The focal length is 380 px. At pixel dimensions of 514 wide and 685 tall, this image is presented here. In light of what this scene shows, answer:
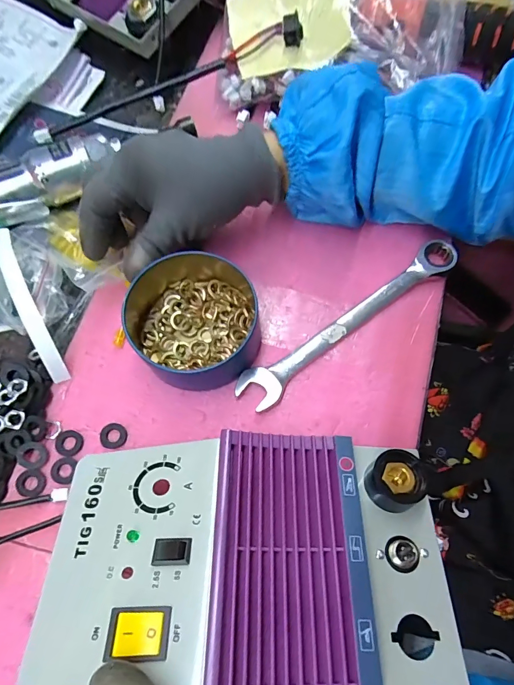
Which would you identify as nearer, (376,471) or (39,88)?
(376,471)

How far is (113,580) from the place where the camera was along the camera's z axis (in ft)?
0.62

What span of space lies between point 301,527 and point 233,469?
0.05 meters

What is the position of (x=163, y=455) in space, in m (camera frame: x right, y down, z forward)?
(-0.060, 0.079, 0.241)

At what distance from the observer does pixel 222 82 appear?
1.415 ft

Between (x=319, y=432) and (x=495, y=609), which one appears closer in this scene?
(x=319, y=432)

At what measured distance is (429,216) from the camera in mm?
331

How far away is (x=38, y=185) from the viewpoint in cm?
36.4

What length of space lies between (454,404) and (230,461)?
361mm

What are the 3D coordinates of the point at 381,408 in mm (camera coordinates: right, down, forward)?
(99, 57, 281)

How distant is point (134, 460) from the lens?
9.47 inches

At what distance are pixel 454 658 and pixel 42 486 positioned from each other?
289 millimetres

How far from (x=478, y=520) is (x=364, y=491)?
0.823 feet

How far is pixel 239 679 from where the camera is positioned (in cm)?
14.9

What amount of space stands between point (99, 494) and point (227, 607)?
0.11 meters

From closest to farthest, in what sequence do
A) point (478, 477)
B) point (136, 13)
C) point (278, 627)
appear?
point (278, 627) < point (478, 477) < point (136, 13)

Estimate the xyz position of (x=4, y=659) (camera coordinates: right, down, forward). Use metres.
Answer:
(-0.164, 0.209, 0.219)

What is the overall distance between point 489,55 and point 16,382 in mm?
534

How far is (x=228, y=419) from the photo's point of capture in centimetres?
28.4

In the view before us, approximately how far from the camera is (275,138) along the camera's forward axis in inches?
12.00

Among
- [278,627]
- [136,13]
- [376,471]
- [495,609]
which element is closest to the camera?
[278,627]

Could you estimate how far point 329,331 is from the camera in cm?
30.7

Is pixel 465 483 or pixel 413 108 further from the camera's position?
pixel 465 483
